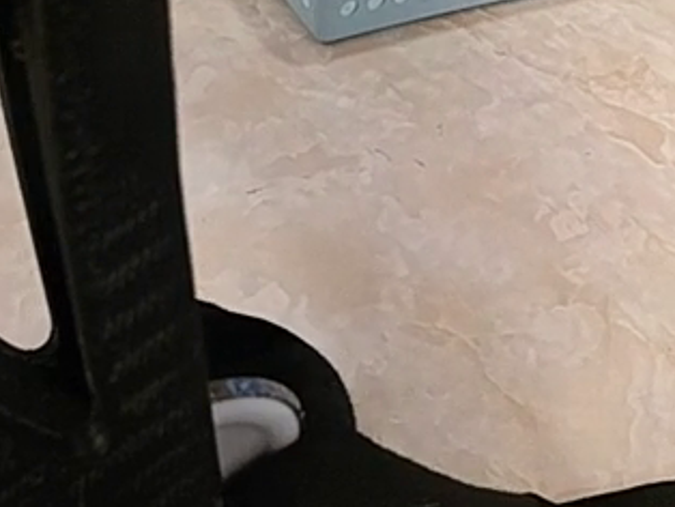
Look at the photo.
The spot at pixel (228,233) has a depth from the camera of 0.29 m.
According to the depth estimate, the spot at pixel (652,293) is 0.28 m from the camera.
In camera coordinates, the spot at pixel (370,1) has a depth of 0.34 m.
